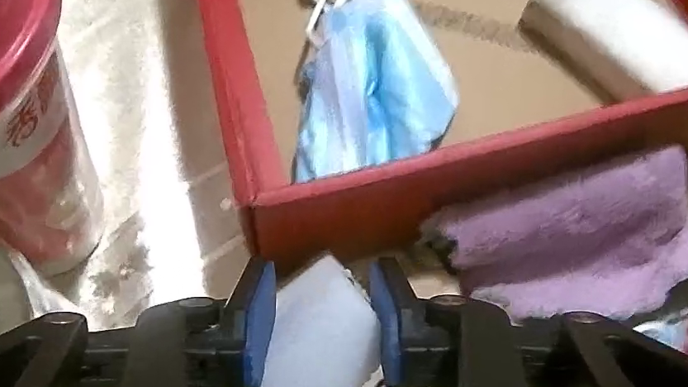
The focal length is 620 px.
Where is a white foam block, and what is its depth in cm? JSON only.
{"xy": [320, 344], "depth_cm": 12.3}
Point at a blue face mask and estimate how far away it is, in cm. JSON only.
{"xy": [377, 88], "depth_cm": 25.4}
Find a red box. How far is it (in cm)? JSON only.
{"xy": [383, 202], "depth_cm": 19.6}
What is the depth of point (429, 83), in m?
0.257
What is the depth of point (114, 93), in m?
0.275
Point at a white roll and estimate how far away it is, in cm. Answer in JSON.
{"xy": [625, 38], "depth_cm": 27.3}
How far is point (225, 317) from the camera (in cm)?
10.4
